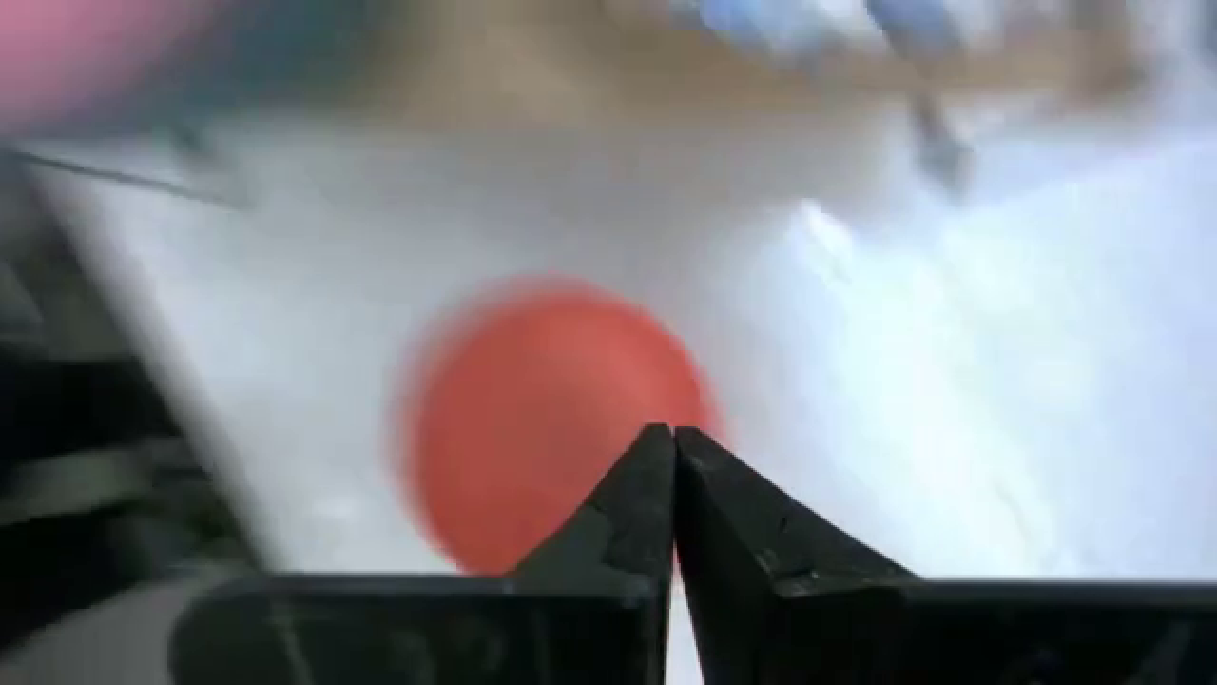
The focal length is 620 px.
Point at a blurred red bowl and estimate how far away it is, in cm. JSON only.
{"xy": [514, 438], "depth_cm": 36.9}
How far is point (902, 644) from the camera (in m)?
0.036
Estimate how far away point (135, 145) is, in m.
0.425
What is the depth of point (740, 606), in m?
0.066
